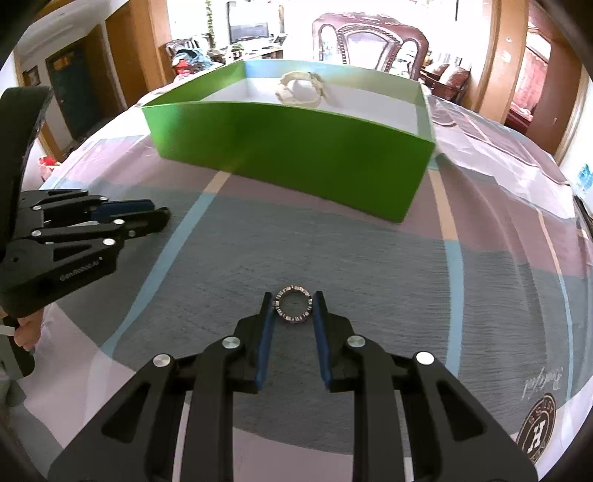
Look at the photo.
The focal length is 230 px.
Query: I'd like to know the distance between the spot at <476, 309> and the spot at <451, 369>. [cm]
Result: 4.8
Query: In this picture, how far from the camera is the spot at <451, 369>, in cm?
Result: 9.8
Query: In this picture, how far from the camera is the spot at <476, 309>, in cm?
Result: 11.8
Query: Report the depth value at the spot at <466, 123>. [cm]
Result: 32.0
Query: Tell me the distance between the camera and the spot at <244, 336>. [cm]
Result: 8.5
